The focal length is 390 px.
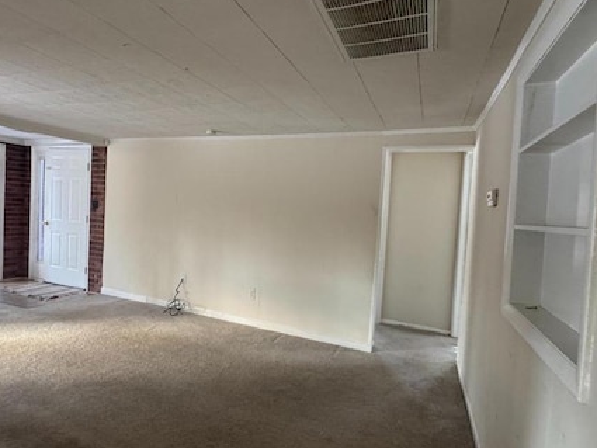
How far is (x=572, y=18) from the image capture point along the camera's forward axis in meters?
1.37

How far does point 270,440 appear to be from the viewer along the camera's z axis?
2.38 m

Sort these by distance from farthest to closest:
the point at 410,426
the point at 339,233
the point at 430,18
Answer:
the point at 339,233 → the point at 410,426 → the point at 430,18

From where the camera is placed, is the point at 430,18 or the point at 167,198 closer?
the point at 430,18

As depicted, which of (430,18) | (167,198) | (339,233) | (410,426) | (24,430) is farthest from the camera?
(167,198)

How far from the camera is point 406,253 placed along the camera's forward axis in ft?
17.0

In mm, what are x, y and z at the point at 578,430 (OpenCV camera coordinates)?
(749, 562, 1125)

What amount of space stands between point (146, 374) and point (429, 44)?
3.07m

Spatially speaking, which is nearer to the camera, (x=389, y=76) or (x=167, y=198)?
(x=389, y=76)

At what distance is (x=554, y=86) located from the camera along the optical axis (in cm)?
191

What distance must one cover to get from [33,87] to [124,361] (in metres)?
2.42

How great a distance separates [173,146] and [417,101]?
333 centimetres

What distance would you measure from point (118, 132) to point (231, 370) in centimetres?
345

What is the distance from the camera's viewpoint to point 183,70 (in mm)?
2501

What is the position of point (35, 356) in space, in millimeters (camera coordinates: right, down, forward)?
(-2338, 1172, 3211)

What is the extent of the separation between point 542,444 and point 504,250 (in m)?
0.98

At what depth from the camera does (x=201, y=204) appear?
4.99 m

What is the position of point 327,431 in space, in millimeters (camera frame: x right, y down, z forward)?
(177, 1358, 2544)

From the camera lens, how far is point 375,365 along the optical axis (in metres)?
3.74

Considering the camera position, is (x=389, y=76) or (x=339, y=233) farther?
(x=339, y=233)

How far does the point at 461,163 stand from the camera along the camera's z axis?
16.1 feet

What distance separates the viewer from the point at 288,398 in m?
2.95

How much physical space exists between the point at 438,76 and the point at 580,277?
146 centimetres
